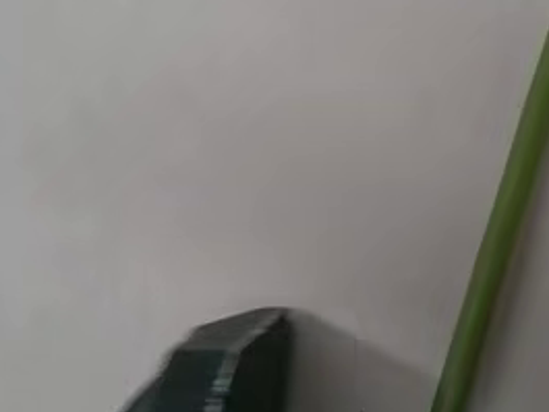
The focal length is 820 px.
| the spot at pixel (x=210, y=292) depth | 4.3in |
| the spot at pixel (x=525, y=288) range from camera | 3.9in |
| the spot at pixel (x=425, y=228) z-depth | 4.1in |
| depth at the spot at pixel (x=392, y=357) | 4.0in |
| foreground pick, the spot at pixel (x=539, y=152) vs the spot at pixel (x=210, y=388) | The spot at pixel (x=210, y=388) |
